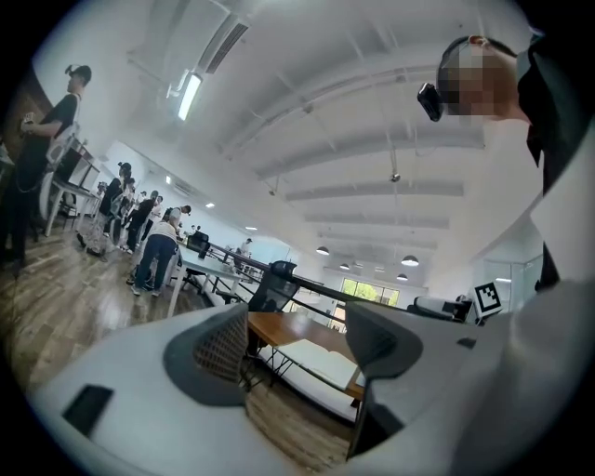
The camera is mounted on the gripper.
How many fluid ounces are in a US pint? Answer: 16 US fluid ounces
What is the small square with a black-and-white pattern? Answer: A fiducial marker
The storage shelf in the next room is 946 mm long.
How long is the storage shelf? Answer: 946 mm
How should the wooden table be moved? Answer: Clear off anything on top, then lift it by its frame with two people rather than dragging it.
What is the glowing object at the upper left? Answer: A ceiling light
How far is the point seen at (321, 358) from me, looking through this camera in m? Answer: 0.5
